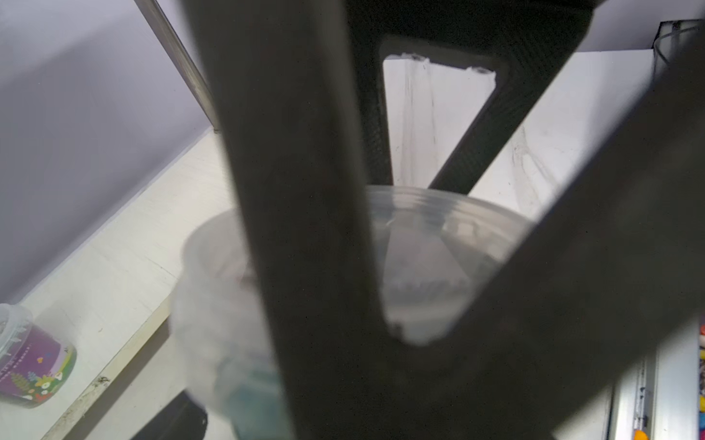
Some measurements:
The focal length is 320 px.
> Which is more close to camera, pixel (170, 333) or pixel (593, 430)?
pixel (593, 430)
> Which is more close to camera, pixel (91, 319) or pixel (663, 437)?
pixel (663, 437)
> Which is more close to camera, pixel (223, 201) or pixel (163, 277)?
pixel (163, 277)
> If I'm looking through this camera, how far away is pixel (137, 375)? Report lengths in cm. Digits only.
34.1
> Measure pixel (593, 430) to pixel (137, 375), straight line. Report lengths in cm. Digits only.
40.8
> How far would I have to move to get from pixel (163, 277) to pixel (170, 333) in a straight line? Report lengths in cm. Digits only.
7.5
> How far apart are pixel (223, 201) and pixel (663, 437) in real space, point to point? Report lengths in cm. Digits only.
42.6
